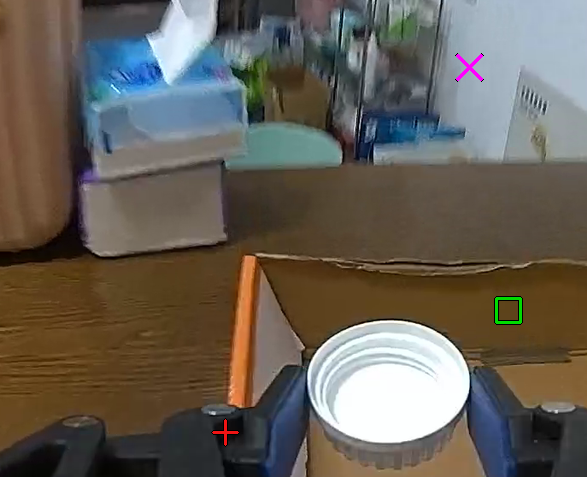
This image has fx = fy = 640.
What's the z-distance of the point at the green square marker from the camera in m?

0.339

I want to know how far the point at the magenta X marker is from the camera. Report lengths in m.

1.760

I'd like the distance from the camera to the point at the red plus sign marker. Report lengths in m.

0.107

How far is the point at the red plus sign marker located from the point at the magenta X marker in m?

1.811

